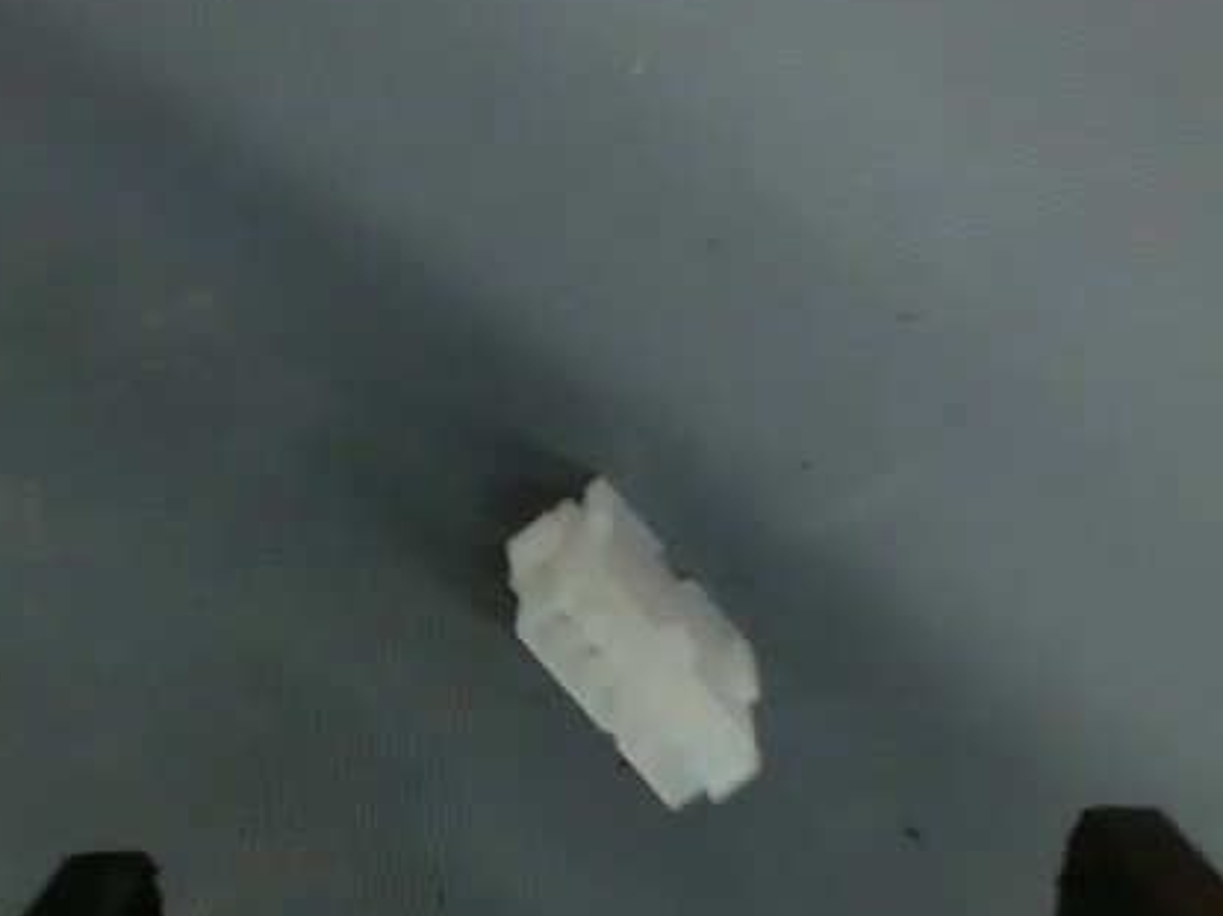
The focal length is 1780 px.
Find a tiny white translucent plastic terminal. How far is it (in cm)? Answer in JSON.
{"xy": [638, 643], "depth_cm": 15.7}
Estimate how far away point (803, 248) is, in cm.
16.1
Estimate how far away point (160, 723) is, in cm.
17.0
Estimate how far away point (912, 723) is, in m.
0.173
